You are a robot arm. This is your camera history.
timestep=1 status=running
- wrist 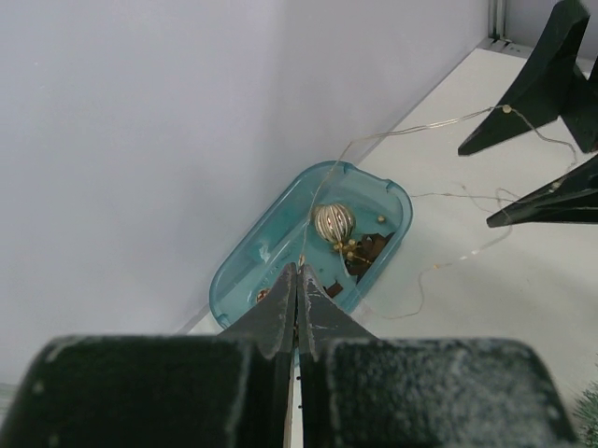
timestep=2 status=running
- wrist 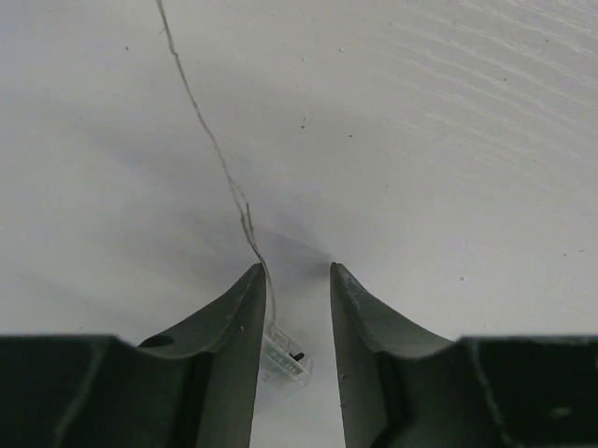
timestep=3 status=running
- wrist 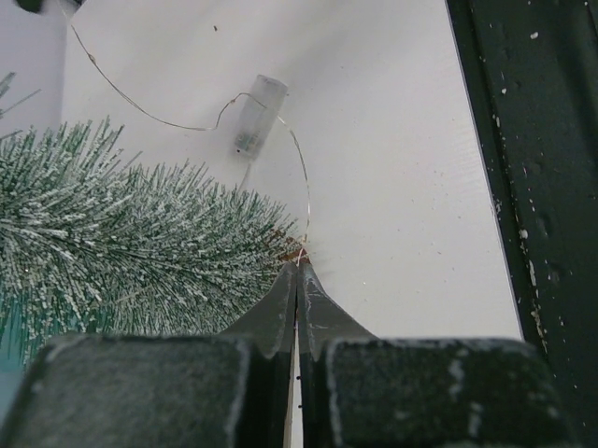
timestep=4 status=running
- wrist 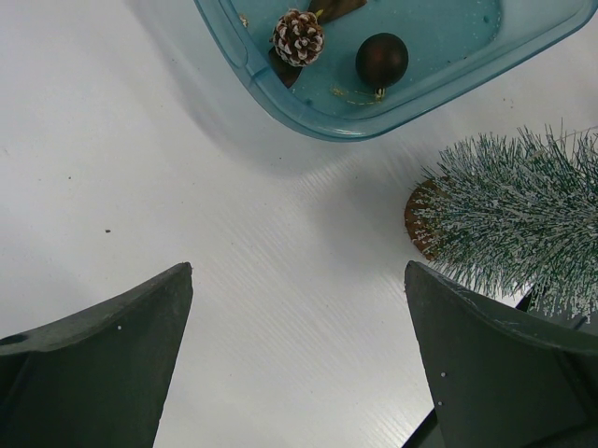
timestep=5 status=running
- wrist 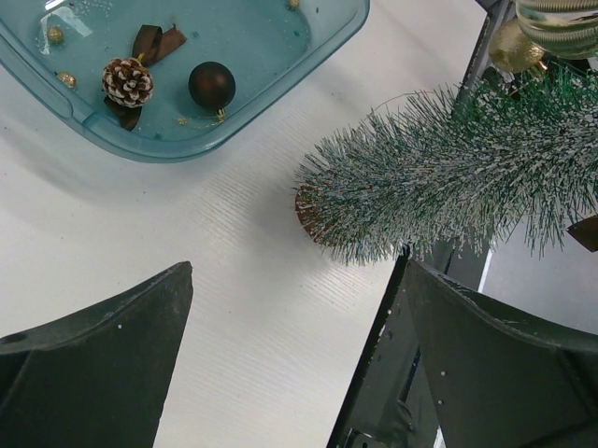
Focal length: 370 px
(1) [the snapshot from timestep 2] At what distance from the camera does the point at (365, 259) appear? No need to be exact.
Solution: The distance between the lens and the point at (365, 259) is 15 centimeters.
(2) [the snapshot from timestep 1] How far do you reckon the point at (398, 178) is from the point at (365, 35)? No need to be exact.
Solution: A string stretched from the point at (398, 178) to the point at (365, 35) would measure 27 centimeters.
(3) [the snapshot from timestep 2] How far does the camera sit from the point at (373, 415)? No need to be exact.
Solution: The point at (373, 415) appears at a camera distance of 6 centimeters.
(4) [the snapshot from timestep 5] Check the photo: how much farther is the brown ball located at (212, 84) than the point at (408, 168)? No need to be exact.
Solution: With the point at (408, 168) set to zero depth, the brown ball located at (212, 84) sits at 10 centimeters.
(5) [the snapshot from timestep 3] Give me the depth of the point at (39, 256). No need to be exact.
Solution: From the lens, the point at (39, 256) is about 16 centimeters away.
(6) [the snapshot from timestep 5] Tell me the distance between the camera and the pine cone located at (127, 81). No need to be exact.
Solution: Looking through the camera, the pine cone located at (127, 81) is about 33 centimeters away.
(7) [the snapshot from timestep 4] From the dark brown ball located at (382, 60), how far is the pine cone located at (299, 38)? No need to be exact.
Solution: A string stretched from the dark brown ball located at (382, 60) to the pine cone located at (299, 38) would measure 7 centimeters.
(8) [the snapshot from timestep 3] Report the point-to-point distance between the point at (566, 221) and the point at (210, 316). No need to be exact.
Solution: As the crow flies, the point at (566, 221) to the point at (210, 316) is 22 centimeters.
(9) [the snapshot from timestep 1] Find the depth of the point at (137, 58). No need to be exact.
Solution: The depth of the point at (137, 58) is 45 centimeters.
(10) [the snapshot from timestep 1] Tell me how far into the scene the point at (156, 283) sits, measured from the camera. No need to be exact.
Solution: In camera coordinates, the point at (156, 283) has a depth of 65 centimeters.
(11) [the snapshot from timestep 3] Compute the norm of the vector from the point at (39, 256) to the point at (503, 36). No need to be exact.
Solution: The distance of the point at (39, 256) from the point at (503, 36) is about 30 centimeters.
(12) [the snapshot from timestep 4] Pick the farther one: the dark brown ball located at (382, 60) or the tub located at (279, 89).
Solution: Between the dark brown ball located at (382, 60) and the tub located at (279, 89), the more distant from the lens is the dark brown ball.
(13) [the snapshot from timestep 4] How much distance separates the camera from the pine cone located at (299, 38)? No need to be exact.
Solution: Seen from the camera, the pine cone located at (299, 38) lies at a depth of 30 centimeters.
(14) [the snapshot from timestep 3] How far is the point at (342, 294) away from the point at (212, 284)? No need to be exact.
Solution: The vector from the point at (342, 294) to the point at (212, 284) has a length of 11 centimeters.
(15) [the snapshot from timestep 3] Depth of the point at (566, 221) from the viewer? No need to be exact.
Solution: The point at (566, 221) appears at a camera distance of 21 centimeters.
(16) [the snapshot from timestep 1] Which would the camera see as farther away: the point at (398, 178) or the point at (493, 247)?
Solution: Comparing the point at (398, 178) with the point at (493, 247), the object at greater depth is the point at (398, 178).
